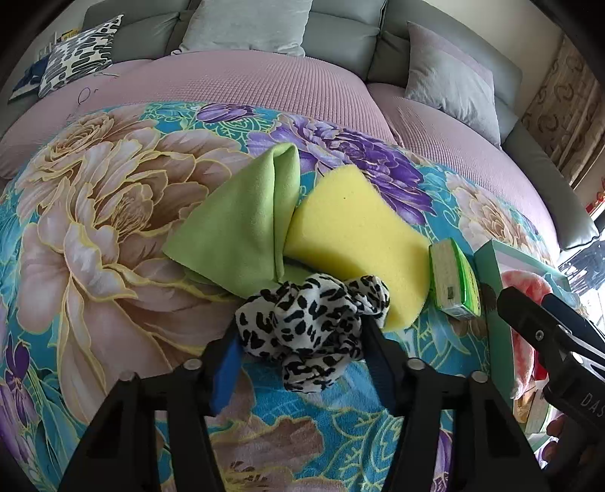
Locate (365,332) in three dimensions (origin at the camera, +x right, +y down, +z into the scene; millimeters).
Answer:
(29, 32, 99)

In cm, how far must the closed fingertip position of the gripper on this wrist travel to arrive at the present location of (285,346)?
3.5

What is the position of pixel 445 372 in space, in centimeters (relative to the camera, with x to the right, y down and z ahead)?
(10.7, 8.3, 13.3)

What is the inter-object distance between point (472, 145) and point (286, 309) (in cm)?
61.0

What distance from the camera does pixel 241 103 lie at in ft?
0.85

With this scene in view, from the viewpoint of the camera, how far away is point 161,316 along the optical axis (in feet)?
0.38

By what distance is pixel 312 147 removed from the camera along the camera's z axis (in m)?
0.22

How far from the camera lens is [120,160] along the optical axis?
159 millimetres

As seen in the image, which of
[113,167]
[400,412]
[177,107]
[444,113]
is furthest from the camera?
[444,113]

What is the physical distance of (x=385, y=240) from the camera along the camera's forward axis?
125 mm

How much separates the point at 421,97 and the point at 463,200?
47.2cm

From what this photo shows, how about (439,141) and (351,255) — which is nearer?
(351,255)

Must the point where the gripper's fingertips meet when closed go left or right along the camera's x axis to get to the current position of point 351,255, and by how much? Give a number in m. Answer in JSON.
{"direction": "right", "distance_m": 0.024}

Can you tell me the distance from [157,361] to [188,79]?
1.451 ft

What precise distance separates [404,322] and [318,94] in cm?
37.6

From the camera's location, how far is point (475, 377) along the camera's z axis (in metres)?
0.06

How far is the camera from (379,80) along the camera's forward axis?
2.013ft

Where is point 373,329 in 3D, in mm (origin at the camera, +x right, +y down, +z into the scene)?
(32, 30, 96)

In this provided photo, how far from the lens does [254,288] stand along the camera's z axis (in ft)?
0.38

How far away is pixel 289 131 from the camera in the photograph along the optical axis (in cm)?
22.9

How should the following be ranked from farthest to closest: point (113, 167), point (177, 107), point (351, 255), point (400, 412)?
1. point (177, 107)
2. point (113, 167)
3. point (351, 255)
4. point (400, 412)

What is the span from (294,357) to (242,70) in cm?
48.6

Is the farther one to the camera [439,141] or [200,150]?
[439,141]

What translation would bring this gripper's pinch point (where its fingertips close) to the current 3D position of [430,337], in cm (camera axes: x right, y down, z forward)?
(9.4, 2.1, 1.4)

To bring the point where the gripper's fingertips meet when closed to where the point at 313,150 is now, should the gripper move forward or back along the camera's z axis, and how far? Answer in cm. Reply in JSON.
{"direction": "forward", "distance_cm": 8.9}

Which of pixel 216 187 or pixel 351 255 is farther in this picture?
pixel 216 187

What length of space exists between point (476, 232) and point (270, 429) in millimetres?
286
